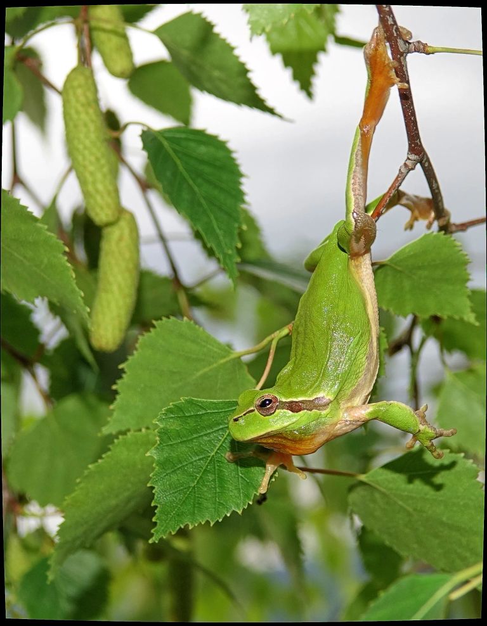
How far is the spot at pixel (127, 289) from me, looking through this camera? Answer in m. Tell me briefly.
0.271 m, roughly.
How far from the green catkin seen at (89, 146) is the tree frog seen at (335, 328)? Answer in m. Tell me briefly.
It comes to 0.093 m.
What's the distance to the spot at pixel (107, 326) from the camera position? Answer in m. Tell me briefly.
I'd say 0.267 m.
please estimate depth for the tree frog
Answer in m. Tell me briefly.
0.201 m.
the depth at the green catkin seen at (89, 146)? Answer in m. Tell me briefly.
That's 0.268 m.
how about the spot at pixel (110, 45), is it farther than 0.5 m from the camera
no
